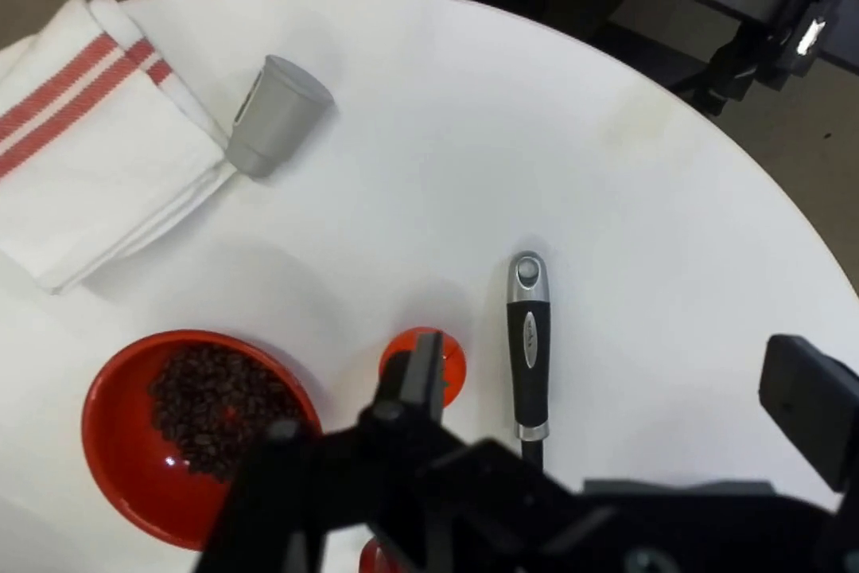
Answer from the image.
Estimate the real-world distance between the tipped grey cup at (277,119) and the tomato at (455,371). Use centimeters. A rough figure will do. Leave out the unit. 20
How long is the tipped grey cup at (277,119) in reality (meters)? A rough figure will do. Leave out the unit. 0.08
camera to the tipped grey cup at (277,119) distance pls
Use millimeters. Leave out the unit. 373
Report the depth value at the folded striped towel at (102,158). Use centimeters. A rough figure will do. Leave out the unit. 37
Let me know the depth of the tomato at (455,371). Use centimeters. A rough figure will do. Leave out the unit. 39
